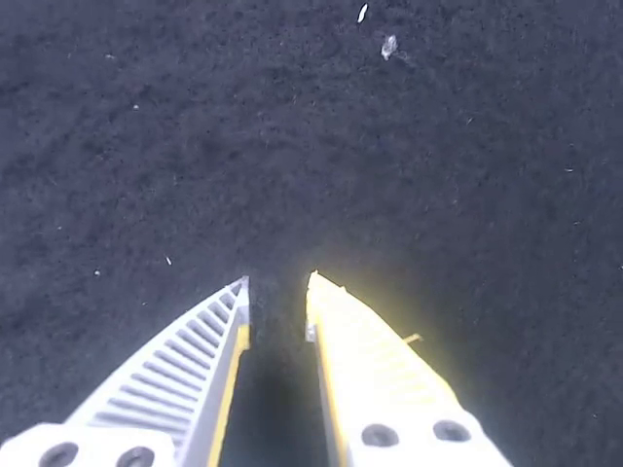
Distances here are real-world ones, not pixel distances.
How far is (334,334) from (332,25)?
121 mm

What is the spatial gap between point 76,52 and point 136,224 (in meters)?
0.062

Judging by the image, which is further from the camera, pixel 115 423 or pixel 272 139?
pixel 272 139

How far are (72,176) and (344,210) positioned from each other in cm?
9.2

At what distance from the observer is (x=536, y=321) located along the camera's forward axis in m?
0.172

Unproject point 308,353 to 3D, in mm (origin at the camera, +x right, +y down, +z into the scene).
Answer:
(3, 43, 151)

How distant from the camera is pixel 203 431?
3.27 inches

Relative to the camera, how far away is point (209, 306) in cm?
11.6

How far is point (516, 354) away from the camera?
6.63 inches

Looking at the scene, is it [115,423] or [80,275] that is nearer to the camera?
[115,423]

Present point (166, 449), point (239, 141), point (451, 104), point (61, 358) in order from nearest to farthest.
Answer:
1. point (166, 449)
2. point (61, 358)
3. point (239, 141)
4. point (451, 104)

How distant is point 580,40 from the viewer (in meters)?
0.195

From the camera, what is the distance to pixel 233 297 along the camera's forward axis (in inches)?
4.74

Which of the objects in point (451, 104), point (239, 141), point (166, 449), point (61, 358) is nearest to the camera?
point (166, 449)

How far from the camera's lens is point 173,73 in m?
0.155

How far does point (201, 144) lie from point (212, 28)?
43 millimetres

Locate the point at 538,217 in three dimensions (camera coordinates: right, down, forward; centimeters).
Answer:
(9.6, -0.4, 17.9)

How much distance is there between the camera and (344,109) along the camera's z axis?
166 millimetres

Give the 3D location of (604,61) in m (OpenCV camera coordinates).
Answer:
(0.136, -0.074, 0.197)

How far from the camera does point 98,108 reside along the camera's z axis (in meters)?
0.148

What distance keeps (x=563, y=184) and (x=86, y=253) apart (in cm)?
18.3

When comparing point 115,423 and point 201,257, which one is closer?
point 115,423

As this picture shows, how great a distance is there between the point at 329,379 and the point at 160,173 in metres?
0.092
